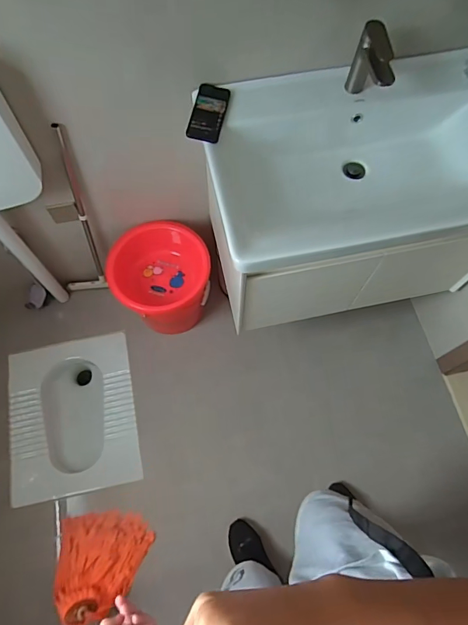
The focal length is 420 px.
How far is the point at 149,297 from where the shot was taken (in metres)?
1.440

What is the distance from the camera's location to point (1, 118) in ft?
3.024

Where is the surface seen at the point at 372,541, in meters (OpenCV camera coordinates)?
(0.204, 0.338, 0.614)

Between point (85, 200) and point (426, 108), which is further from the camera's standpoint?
point (85, 200)

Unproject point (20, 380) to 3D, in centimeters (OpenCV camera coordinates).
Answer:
(-81.5, 26.0, 159.1)

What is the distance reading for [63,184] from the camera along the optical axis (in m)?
1.192

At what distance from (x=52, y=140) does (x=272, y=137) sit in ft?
1.853

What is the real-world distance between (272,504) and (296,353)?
56.8cm

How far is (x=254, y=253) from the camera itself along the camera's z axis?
1.299m

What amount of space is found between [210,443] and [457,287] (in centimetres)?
100.0

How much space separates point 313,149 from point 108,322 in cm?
109.8

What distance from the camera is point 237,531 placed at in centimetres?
138.7

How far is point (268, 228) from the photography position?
1248 millimetres

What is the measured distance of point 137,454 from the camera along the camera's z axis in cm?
151.6

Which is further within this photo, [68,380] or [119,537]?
[68,380]

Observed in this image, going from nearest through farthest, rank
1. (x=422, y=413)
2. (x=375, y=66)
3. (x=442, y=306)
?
1. (x=375, y=66)
2. (x=442, y=306)
3. (x=422, y=413)

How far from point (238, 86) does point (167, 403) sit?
42.43 inches

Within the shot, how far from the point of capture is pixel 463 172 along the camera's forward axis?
3.533ft

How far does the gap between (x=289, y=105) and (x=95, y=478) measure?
1.357 m

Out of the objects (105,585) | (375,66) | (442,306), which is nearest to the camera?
(375,66)

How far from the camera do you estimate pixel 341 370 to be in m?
1.720

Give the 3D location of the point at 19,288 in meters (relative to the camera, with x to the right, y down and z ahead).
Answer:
(-0.843, -0.095, 1.637)
